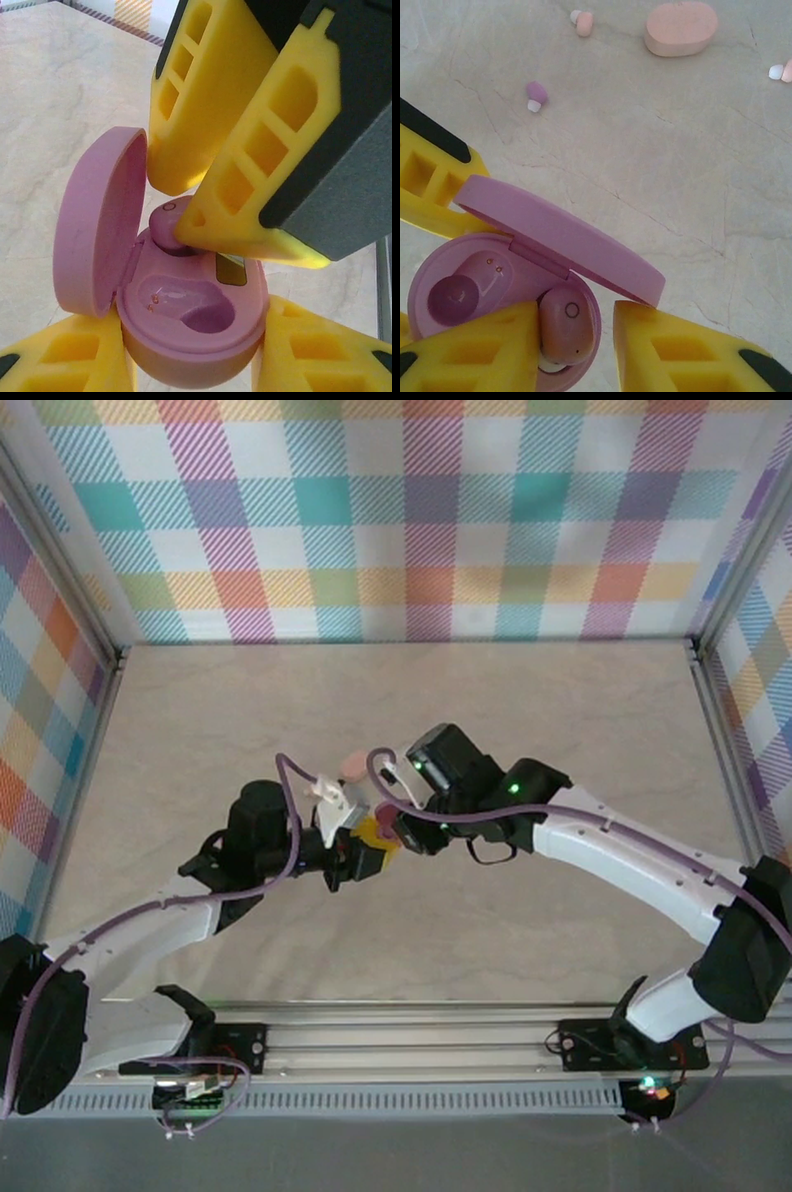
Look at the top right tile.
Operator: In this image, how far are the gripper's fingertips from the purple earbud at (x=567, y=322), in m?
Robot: I'd put it at 0.003 meters.
